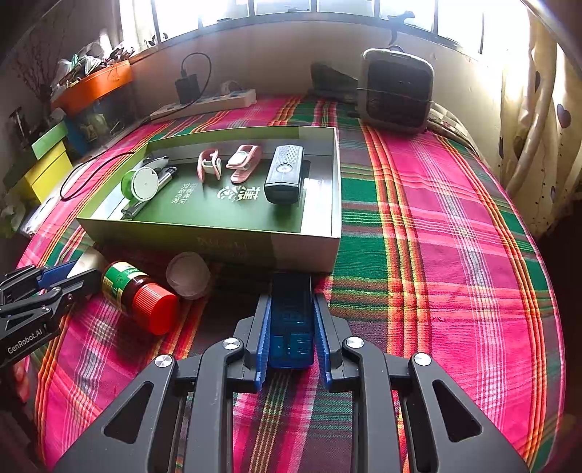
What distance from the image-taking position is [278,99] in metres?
0.417

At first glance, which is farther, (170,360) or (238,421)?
(238,421)

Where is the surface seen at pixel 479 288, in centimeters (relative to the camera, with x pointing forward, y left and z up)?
(12.3, -14.6, -3.4)

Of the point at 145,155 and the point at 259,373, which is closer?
the point at 259,373

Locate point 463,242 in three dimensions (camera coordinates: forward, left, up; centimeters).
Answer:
(15.2, -15.1, 0.2)

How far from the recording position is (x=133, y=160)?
0.706 feet

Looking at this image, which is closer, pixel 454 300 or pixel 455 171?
pixel 454 300

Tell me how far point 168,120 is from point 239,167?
387mm

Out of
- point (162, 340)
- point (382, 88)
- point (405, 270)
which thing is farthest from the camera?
point (382, 88)

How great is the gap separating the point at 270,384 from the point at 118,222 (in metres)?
0.155

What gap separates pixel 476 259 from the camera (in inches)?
5.49

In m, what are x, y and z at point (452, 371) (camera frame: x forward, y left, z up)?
(0.092, -0.098, -0.077)

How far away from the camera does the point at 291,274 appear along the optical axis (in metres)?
0.126

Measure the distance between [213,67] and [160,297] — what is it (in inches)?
22.17

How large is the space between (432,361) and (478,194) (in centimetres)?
24.4

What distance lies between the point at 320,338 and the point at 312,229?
9.3cm

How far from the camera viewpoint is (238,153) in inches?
7.96

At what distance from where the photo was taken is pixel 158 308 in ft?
0.346

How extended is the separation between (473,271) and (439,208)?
0.240 feet

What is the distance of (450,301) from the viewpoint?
121 millimetres

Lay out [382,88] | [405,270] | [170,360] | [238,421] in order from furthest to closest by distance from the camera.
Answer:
[382,88] → [405,270] → [238,421] → [170,360]

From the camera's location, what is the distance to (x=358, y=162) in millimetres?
229

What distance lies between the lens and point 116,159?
30.3cm
